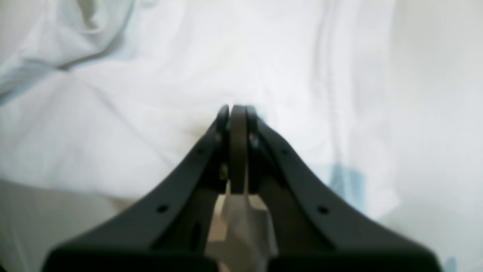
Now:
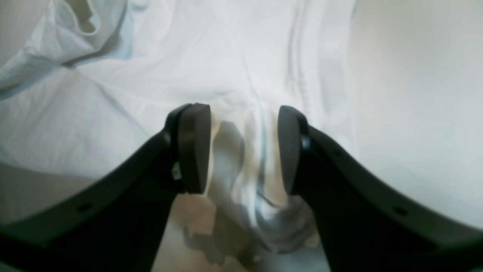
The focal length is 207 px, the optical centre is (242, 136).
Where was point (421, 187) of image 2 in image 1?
[453, 196]
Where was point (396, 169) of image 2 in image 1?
[425, 177]
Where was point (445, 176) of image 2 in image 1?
[479, 183]
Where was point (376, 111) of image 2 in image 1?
[401, 114]
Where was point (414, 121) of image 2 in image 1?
[443, 124]
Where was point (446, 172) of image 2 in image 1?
[480, 179]
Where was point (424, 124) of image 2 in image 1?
[454, 128]
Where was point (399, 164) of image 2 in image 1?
[428, 171]
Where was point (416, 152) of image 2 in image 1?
[447, 158]
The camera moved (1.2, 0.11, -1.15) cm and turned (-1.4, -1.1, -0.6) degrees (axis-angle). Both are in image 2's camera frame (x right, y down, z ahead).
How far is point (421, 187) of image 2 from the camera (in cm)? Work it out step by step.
Same point in image 1: (453, 196)
Lens distortion: small
Corrected for the turn = (453, 196) rotated by (1.4, 1.1, 0.6) degrees = (459, 194)
Shift in x = 459 - 421 = 38 px
Pixels from centre = 459 - 242 = 217 px
Depth = (focal length * move right - pixels from centre * move ahead) / shift = (207 * 1.2 - 217 * (-1.15)) / 38 = (248.4 - (-249.55)) / 38 = 497.95 / 38 = 13.1 cm
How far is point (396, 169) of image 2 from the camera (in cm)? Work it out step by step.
Same point in image 1: (425, 177)
Lens distortion: small
Corrected for the turn = (425, 177) rotated by (1.4, 1.1, 0.6) degrees = (431, 174)
Shift in x = 431 - 396 = 35 px
Pixels from centre = 431 - 242 = 189 px
Depth = (focal length * move right - pixels from centre * move ahead) / shift = (207 * 1.2 - 189 * (-1.15)) / 35 = (248.4 - (-217.35)) / 35 = 465.75 / 35 = 13.3 cm
